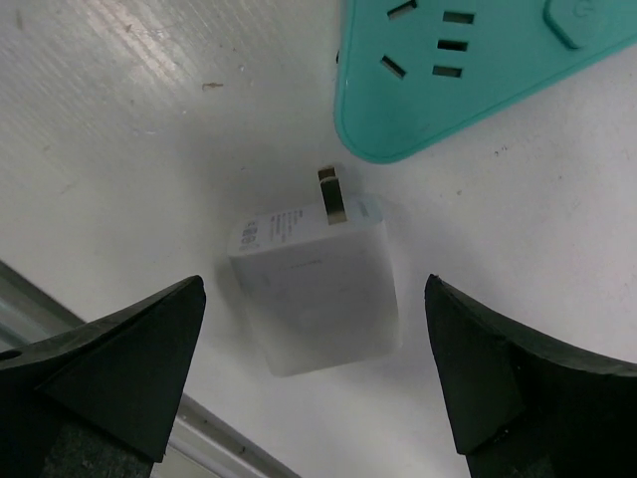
Question: which way to nudge the arm for the teal triangular socket at pixel (468,70), left or right
Answer: Right!

Question: If the end effector travels 4 centimetres straight along where it's pointed, does it stop short of the teal triangular socket at pixel (468,70)?
Answer: No

Question: Distance of the plug at pixel (314,294) from the lens? I need it in cm.
Answer: The depth is 13.4 centimetres.

Question: How much do the fingers need to go left or right to get in line with the plug at pixel (314,294)? I need it in cm.
Answer: Close to 0.1 centimetres to the right.

